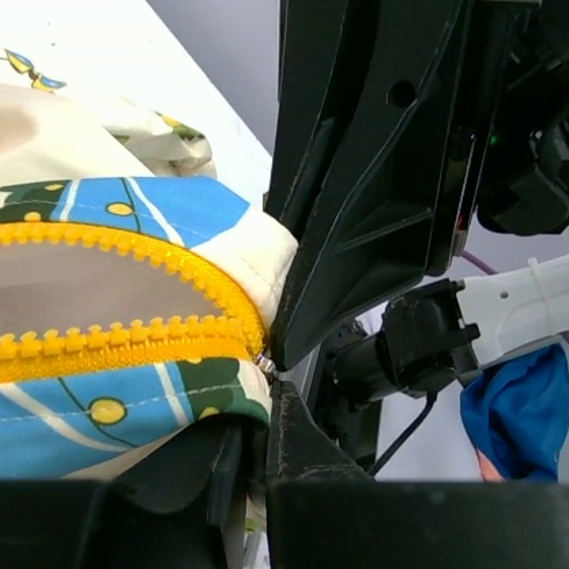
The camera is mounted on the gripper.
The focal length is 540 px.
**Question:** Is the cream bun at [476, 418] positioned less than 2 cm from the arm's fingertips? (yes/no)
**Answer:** can't see any cream bun

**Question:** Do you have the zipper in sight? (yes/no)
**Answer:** yes

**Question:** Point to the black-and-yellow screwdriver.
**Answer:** black-and-yellow screwdriver not found

